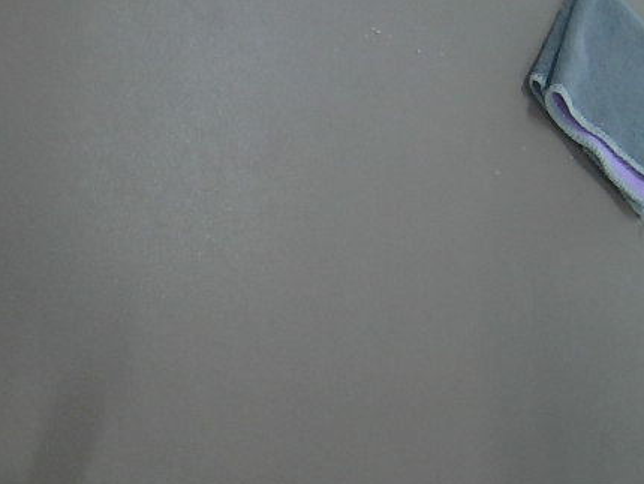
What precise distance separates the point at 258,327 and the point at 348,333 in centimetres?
4.4

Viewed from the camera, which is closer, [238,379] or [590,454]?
[238,379]

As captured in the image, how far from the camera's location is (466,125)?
0.386 meters

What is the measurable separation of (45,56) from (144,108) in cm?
4.2

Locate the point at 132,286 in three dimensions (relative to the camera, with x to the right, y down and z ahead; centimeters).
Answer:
(-7.2, 1.7, 26.3)

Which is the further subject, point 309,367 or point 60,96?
point 309,367

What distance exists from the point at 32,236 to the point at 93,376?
5.6 centimetres

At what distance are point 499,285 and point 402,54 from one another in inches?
5.14

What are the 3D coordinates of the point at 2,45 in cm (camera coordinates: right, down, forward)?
(-12.1, -7.4, 26.4)

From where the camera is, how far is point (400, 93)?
36.6 centimetres

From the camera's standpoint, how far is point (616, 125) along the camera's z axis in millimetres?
441

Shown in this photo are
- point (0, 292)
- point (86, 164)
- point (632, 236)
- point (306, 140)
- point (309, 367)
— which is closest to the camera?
point (0, 292)

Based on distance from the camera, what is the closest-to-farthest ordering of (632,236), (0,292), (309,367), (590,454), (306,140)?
(0,292) → (309,367) → (306,140) → (590,454) → (632,236)

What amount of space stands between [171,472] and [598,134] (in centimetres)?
31.8

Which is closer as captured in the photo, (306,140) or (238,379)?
(238,379)

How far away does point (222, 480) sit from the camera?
25.9 centimetres

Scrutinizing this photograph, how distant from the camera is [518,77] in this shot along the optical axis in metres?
0.421

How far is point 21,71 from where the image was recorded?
10.42 inches

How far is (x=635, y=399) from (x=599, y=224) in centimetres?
10.3

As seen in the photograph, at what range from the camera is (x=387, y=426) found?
0.305m

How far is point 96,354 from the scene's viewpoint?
248 mm

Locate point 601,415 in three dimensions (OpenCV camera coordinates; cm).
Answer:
(15.1, 9.4, 37.9)

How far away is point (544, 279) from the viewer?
0.384 m
